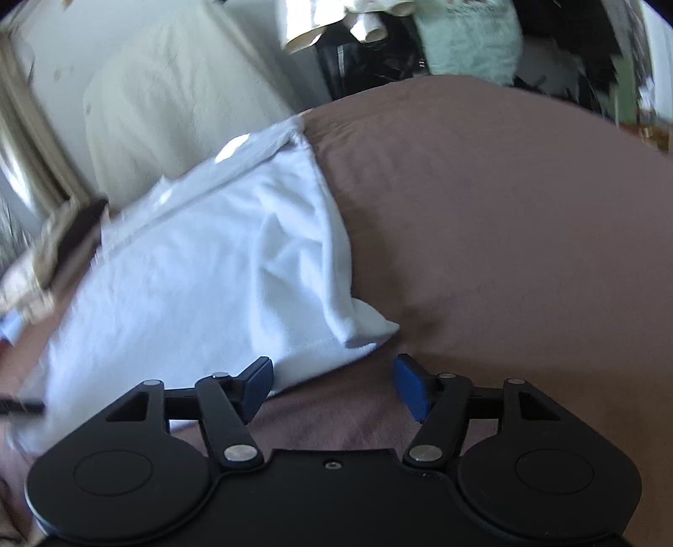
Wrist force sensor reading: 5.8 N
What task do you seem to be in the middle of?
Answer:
You seem to be handling or folding a piece of white cloth laid out on a brown surface.
Not the pixel distance, the real one: how far is the pale green bag located at (466, 38) from the point at (491, 203)? Answer in a sentence.
Answer:
The distance is about 0.903 m.
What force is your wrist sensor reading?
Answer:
Your wrist force sensor is reading 5.8 N.
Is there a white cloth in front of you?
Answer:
Yes, a white cloth is lying in front of you.
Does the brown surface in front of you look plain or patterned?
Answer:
The brown surface looks plain, with no printed pattern.
